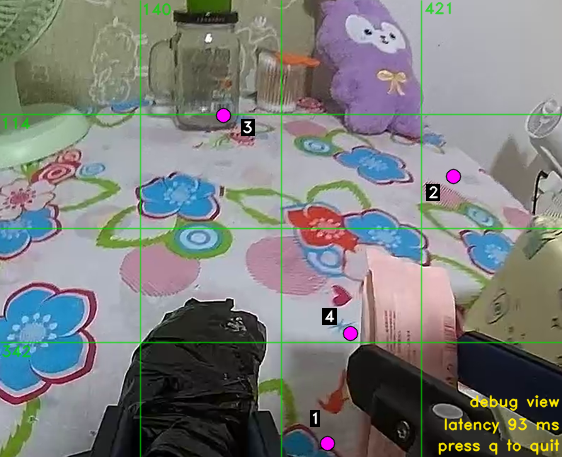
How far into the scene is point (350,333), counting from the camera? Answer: 25.7 cm.
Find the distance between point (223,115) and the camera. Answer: 49.2 cm.
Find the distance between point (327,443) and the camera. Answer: 19.4 cm.
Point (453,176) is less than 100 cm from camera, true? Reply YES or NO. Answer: YES.
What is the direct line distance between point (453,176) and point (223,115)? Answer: 27.5 cm.
